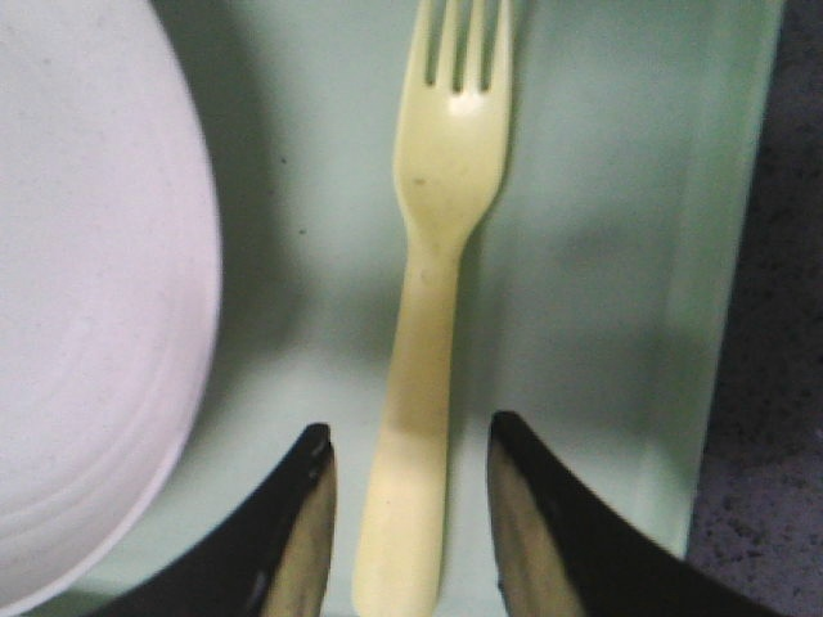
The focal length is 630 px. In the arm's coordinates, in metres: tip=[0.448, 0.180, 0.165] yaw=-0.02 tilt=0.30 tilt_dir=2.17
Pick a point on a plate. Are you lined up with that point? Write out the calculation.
Plate: pixel (109, 262)
Going straight down, the gripper lands at: (448, 410)
Error right in the image ≈ -0.082 m
Error up in the image ≈ 0.037 m
Image right, in the arm's axes = (cos(yaw), sin(yaw)) = (cos(-0.02), sin(-0.02)) = (1.000, -0.020)
Image up, in the arm's axes = (-sin(yaw), cos(yaw)) = (0.020, 1.000)
Move = error right * image right + error up * image up = -0.082 * (1.000, -0.020) + 0.037 * (0.020, 1.000) = (-0.081, 0.039) m
Target = tip + move = (0.448, 0.180) + (-0.081, 0.039) = (0.367, 0.219) m
Length of the move = sqrt((-0.081)^2 + 0.039^2) = 0.090 m
Lined up (within 0.02 m)? 0.090 >= 0.02, so no
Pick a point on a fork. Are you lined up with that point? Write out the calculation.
Fork: pixel (453, 125)
Going straight down, the gripper lands at: (448, 410)
Error right in the image ≈ 0.002 m
Error up in the image ≈ 0.067 m
Image right, in the arm's axes = (cos(yaw), sin(yaw)) = (cos(-0.02), sin(-0.02)) = (1.000, -0.020)
Image up, in the arm's axes = (-sin(yaw), cos(yaw)) = (0.020, 1.000)
Move = error right * image right + error up * image up = 0.002 * (1.000, -0.020) + 0.067 * (0.020, 1.000) = (0.003, 0.067) m
Target = tip + move = (0.448, 0.180) + (0.003, 0.067) = (0.451, 0.247) m
Length of the move = sqrt(0.003^2 + 0.067^2) = 0.067 m
Lined up (within 0.02 m)? 0.067 >= 0.02, so no
